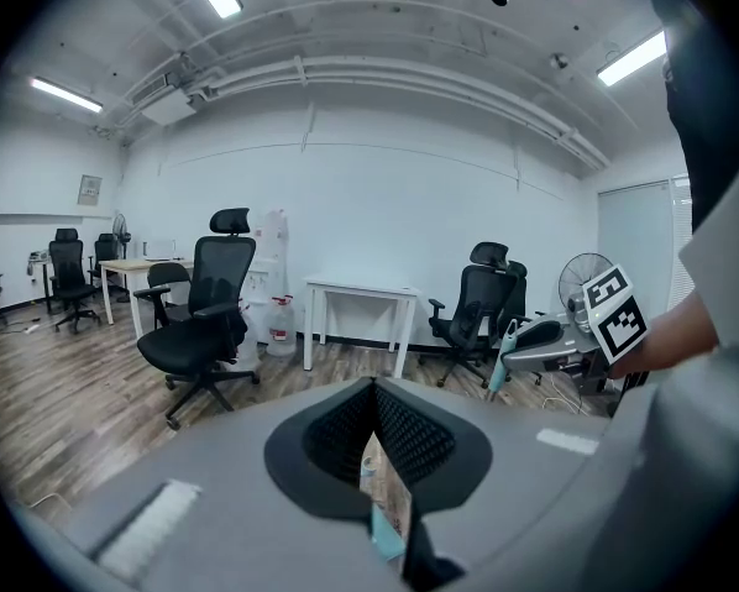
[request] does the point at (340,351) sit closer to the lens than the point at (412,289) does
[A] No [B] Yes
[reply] [A] No
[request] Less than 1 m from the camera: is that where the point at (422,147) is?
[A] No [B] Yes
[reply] [A] No
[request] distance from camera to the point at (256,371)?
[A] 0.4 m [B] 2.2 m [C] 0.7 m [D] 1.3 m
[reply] [D] 1.3 m
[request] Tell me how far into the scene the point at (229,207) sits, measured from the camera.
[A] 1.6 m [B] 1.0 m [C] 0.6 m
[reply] [A] 1.6 m
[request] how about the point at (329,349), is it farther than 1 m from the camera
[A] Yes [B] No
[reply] [A] Yes
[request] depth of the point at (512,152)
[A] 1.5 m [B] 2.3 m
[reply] [A] 1.5 m
